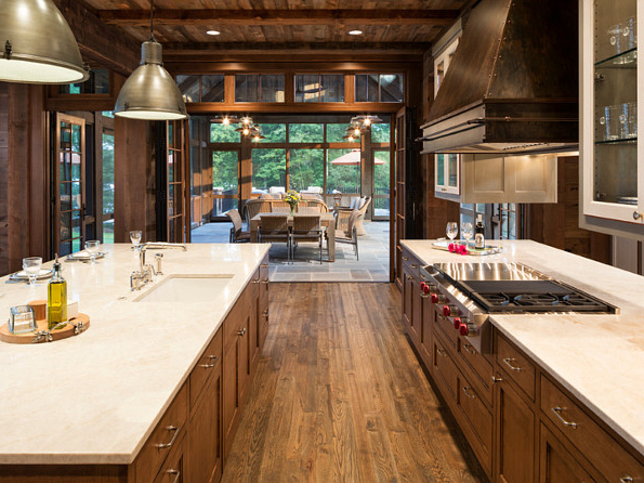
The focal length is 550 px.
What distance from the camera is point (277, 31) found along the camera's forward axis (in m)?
5.92

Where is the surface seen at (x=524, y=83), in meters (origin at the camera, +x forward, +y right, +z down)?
(2.55, 0.93, -0.73)

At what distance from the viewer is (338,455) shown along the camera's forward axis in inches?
107

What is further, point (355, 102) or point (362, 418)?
point (355, 102)

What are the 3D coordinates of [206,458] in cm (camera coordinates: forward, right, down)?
(192, -41, 76)

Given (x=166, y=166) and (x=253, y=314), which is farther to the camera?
(x=166, y=166)

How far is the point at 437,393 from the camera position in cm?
352

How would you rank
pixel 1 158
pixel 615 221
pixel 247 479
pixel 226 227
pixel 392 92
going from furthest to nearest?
1. pixel 226 227
2. pixel 392 92
3. pixel 1 158
4. pixel 247 479
5. pixel 615 221

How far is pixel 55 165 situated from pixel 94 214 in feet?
5.17

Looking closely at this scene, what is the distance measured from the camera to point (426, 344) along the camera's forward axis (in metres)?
3.61

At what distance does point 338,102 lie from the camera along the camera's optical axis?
21.6 ft

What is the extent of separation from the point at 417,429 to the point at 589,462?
5.53 feet

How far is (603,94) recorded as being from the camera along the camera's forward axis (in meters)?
2.12

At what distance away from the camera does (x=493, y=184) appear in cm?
386

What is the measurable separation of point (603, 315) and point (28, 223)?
18.8ft

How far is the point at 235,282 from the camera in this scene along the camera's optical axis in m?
2.86

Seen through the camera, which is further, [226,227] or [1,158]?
[226,227]

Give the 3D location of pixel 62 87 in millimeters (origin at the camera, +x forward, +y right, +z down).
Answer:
(6222, -2951, -1752)

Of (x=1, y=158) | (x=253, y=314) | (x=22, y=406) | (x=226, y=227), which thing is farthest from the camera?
(x=226, y=227)

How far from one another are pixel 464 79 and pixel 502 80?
432mm

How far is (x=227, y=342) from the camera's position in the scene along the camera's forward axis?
2.35 metres

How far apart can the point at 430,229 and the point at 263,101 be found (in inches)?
98.7

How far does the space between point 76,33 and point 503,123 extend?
3843mm
